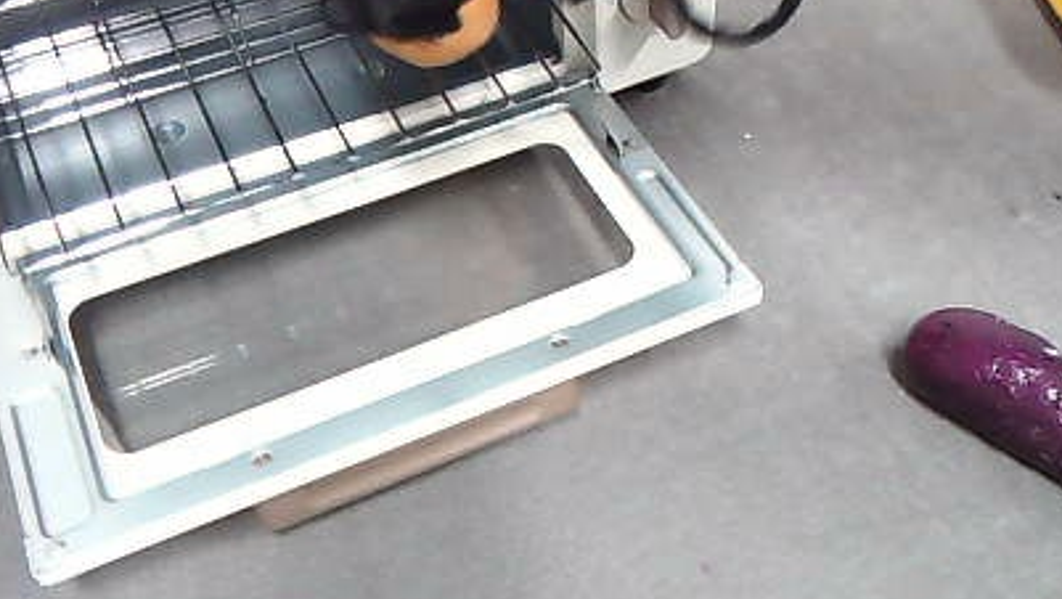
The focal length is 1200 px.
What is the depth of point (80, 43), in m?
0.582
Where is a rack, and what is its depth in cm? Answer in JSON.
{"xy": [141, 96], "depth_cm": 56.3}
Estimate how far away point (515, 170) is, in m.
0.588
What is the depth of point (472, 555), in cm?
47.0
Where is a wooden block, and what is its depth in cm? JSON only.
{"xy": [406, 462], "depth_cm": 49.1}
